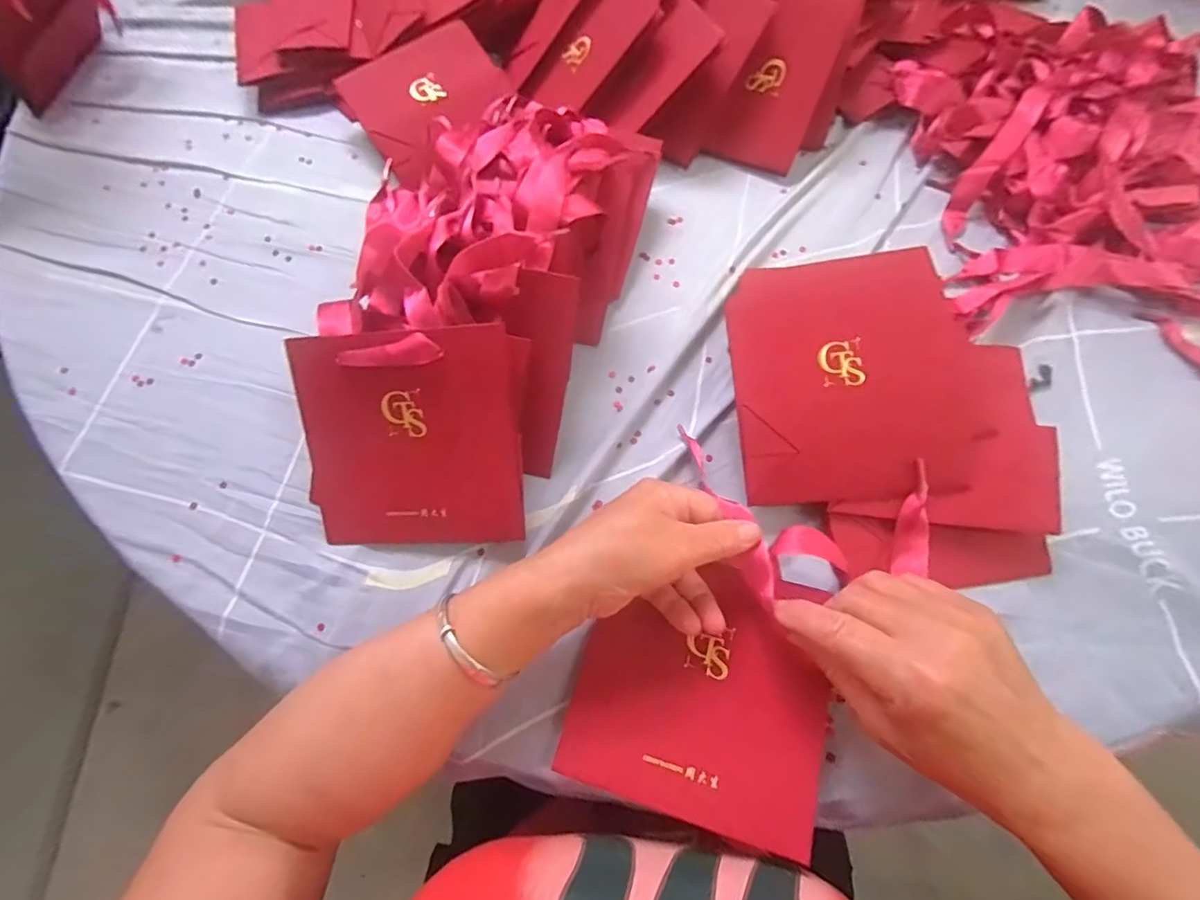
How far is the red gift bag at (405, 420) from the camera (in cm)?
32.9
